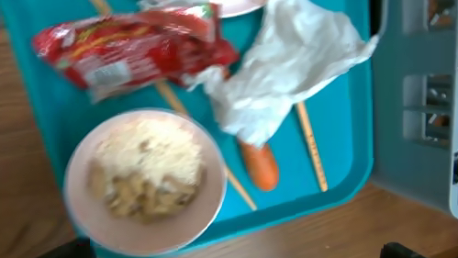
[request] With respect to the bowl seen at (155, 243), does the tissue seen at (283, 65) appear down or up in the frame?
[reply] up
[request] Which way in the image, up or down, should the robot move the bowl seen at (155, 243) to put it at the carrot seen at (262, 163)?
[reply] up
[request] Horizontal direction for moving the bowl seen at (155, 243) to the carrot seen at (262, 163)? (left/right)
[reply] right
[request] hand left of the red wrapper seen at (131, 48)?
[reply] no
